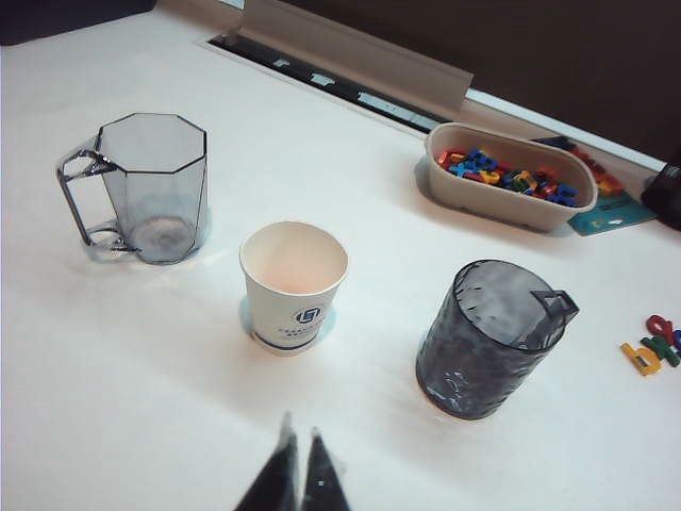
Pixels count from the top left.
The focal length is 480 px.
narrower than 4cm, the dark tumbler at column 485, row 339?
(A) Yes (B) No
B
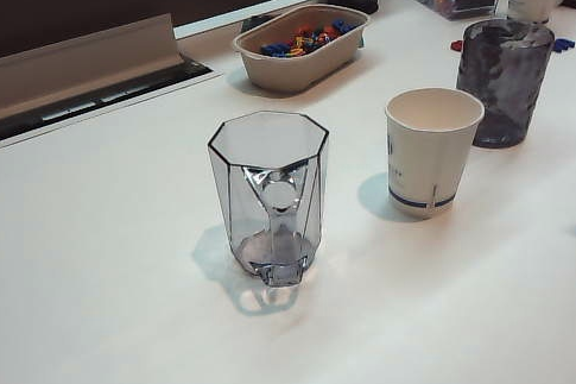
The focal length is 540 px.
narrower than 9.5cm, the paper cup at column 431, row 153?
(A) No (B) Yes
B
